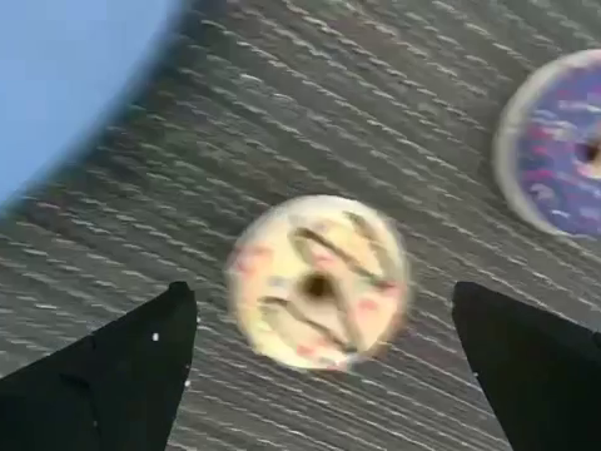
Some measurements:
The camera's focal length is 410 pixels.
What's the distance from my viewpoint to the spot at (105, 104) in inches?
3.2
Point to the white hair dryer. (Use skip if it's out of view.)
skip
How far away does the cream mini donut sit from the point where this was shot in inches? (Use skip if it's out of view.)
4.2
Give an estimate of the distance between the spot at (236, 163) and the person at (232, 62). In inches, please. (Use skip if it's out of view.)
skip
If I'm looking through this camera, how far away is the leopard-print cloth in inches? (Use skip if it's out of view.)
skip
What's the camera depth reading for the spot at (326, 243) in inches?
4.1
